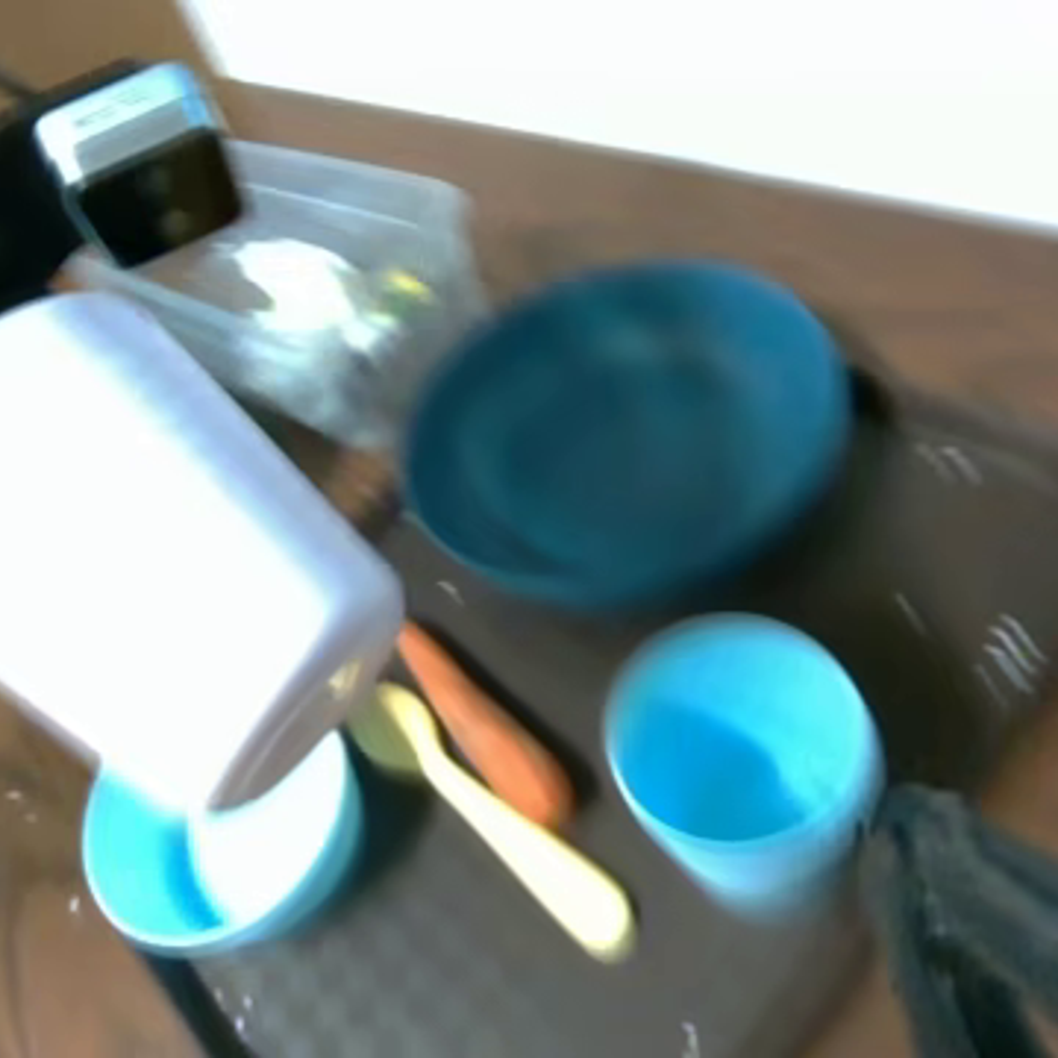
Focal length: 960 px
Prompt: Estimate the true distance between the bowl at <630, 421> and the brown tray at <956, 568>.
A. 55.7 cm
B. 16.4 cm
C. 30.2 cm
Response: B.

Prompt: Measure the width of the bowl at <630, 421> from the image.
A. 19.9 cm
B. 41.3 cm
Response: A.

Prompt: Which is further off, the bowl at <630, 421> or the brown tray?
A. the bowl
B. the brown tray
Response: A.

